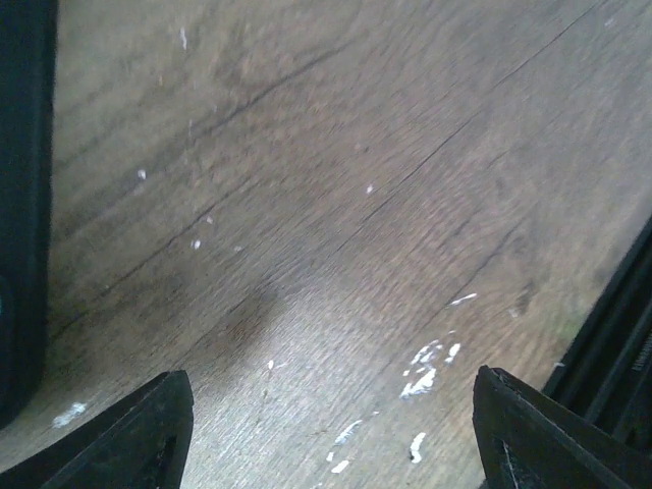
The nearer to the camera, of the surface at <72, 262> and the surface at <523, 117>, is the surface at <72, 262>.
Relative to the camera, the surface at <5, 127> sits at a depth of eleven centimetres.
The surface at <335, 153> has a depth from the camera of fifteen centimetres.
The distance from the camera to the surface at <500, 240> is twenty centimetres.
